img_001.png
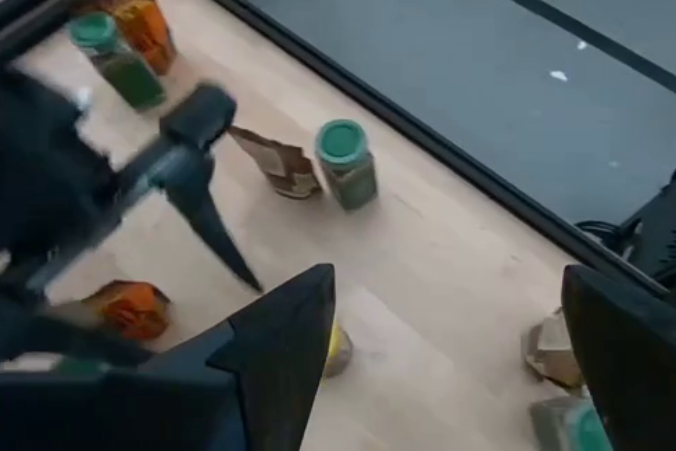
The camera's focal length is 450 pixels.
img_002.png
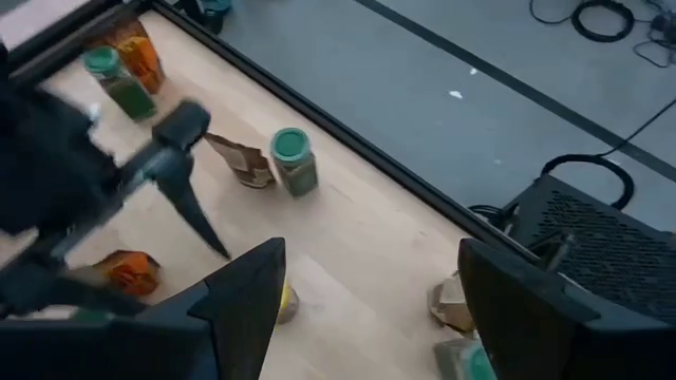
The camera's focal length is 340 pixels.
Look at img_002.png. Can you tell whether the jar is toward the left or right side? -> left
